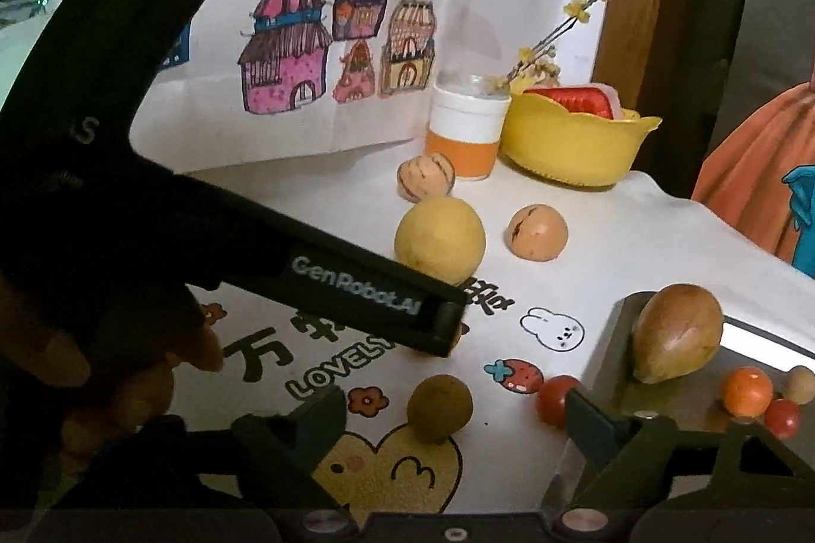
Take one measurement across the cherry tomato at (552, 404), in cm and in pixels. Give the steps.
Physical size ≈ 2.4 cm
Edges: (546, 423), (562, 375)
Size in pixels = √((562 - 546)² + (423 - 375)²) = 51 px
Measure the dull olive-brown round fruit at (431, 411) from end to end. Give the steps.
Physical size ≈ 2.9 cm
Edges: (411, 427), (466, 387)
Size in pixels = √((466 - 411)² + (427 - 387)²) = 68 px
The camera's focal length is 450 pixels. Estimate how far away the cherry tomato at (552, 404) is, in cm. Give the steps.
Distance from the camera = focal length × physical size / size in pixels = 450 × 2.4 / 51 = 21.2 cm
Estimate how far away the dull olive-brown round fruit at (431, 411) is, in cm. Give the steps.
Distance from the camera = focal length × physical size / size in pixels = 450 × 2.9 / 68 = 19.2 cm
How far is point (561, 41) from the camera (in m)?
0.595
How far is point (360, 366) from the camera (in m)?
0.214
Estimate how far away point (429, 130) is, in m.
0.457
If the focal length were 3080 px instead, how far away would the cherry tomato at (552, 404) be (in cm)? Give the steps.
Distance from the camera = focal length × physical size / size in pixels = 3080 × 2.4 / 51 = 144.9 cm
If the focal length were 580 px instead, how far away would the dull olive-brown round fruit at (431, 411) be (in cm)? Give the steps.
Distance from the camera = focal length × physical size / size in pixels = 580 × 2.9 / 68 = 24.7 cm
